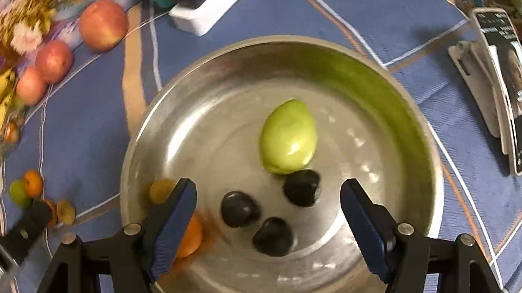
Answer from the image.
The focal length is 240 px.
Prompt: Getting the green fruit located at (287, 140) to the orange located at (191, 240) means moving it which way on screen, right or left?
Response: left

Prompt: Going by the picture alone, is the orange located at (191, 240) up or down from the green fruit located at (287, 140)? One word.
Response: down

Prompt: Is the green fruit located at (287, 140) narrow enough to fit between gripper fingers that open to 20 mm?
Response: No.

